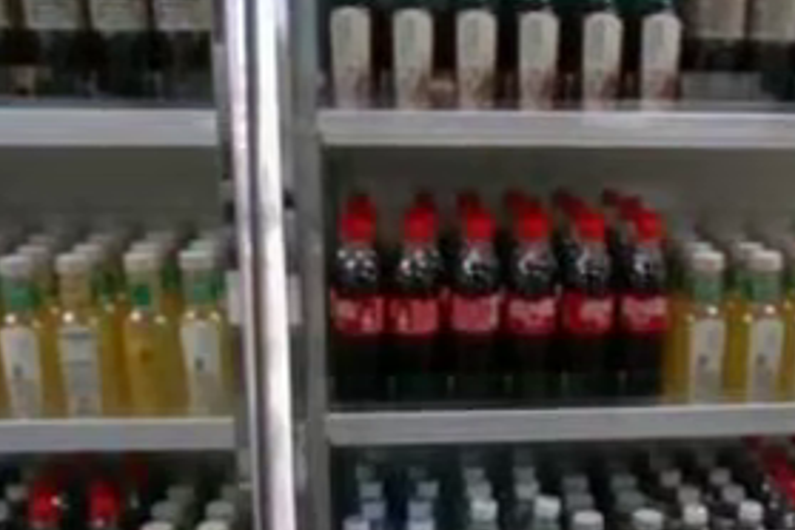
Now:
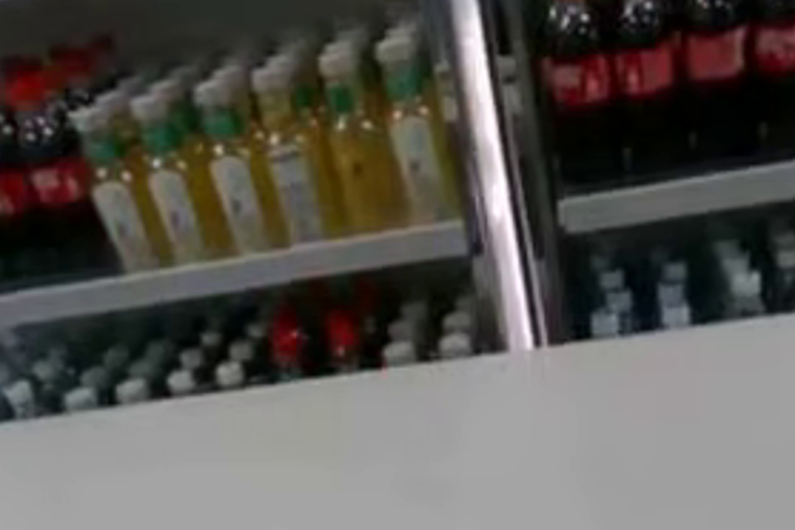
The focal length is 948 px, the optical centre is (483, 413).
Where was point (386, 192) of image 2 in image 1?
[169, 382]
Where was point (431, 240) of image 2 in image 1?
[204, 432]
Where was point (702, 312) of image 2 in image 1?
[444, 528]
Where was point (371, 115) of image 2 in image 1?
[166, 312]
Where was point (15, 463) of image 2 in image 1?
out of view
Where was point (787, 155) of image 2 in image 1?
[528, 403]
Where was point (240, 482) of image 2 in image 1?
out of view
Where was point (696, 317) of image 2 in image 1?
out of view
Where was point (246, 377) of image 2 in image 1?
out of view
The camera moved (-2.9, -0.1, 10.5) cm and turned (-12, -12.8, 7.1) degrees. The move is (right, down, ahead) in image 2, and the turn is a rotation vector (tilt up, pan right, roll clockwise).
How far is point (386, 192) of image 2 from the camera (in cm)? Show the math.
Match in image 1: (169, 382)
Lens distortion: small
Corrected for the turn = (169, 382) rotated by (12, 12.8, -7.1) degrees = (373, 211)
Disparity in y = 211 - 192 = 19 px
Pixels from centre = 211 - 413 = -202 px
Depth = (focal length · move down - pixels from centre · move ahead) / disparity = (948 · (-0.1) - (-202) · 10.5) / 19 = (-94.8 - (-2121)) / 19 = 2026.2 / 19 = 106.6 cm
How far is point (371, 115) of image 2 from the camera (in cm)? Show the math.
Match in image 1: (166, 312)
Lens distortion: small
Corrected for the turn = (166, 312) rotated by (12, 12.8, -7.1) degrees = (359, 141)
Disparity in y = 141 - 115 = 26 px
Pixels from centre = 141 - 413 = -272 px
Depth = (focal length · move down - pixels from centre · move ahead) / disparity = (948 · (-0.1) - (-272) · 10.5) / 26 = (-94.8 - (-2856)) / 26 = 2761.2 / 26 = 106.2 cm
